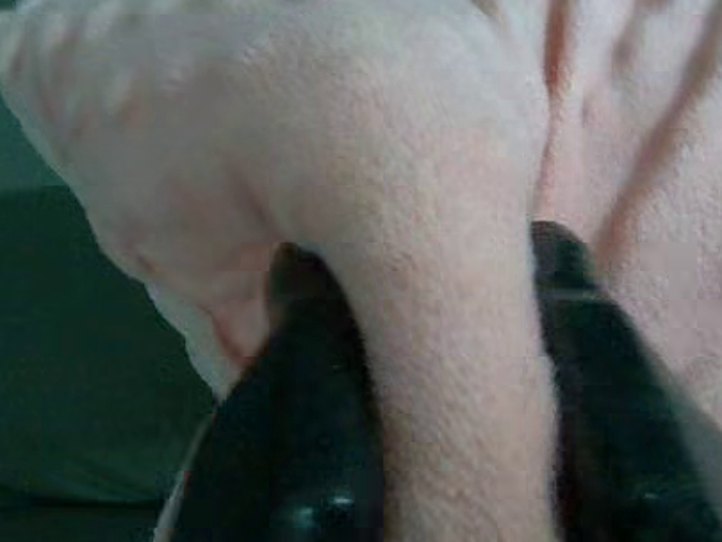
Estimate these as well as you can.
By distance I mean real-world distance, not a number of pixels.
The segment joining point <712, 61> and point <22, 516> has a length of 0.252m.
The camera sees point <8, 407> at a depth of 0.267m.
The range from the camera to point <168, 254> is 0.133m.
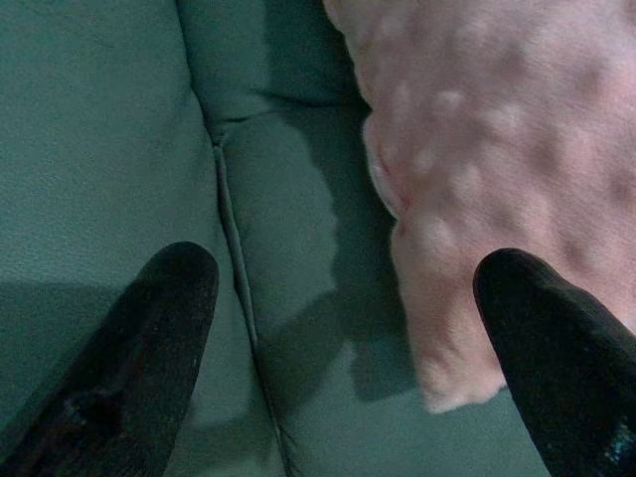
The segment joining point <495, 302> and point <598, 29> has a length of 0.074m.
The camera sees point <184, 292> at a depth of 0.082m.
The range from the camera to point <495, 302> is 0.096m.
